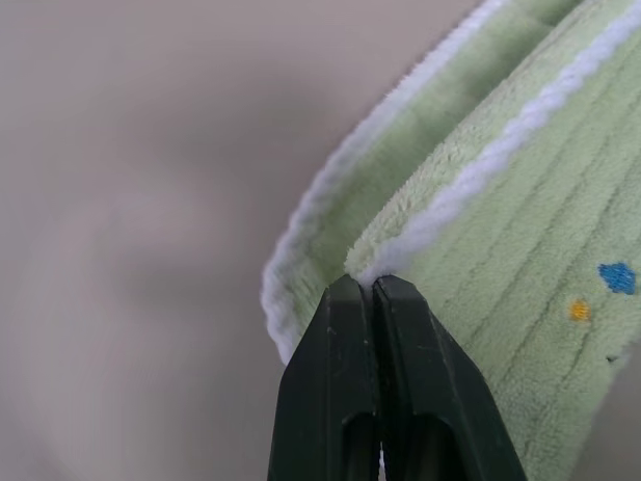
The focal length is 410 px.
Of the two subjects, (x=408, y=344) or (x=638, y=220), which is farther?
(x=638, y=220)

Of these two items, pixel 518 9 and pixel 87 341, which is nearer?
pixel 87 341

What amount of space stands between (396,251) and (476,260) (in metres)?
0.030

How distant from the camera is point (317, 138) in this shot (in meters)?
0.137

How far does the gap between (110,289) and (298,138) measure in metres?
0.075

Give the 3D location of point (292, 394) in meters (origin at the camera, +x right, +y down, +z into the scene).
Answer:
(-0.004, 0.023, 0.061)

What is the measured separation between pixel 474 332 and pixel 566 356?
0.025 metres

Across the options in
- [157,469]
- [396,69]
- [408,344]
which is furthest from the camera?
[396,69]

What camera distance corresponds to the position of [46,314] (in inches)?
4.65

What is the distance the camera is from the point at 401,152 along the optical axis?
0.127m

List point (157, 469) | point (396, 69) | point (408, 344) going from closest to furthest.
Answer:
point (408, 344) < point (157, 469) < point (396, 69)

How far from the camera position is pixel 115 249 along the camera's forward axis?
0.408 ft

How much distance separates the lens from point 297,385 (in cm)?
6.2

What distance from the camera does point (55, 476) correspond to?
0.350 ft

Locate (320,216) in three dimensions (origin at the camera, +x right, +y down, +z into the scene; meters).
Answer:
(0.000, -0.007, 0.119)

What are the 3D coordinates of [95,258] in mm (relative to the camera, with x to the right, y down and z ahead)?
(-68, 5, 123)

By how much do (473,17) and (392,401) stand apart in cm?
15.1

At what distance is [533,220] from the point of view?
0.117m

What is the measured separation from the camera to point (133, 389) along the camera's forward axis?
11.4cm

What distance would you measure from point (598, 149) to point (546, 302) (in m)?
0.055

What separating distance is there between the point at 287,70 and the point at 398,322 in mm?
109

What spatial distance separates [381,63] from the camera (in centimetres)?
14.9

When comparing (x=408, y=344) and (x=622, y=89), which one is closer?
(x=408, y=344)
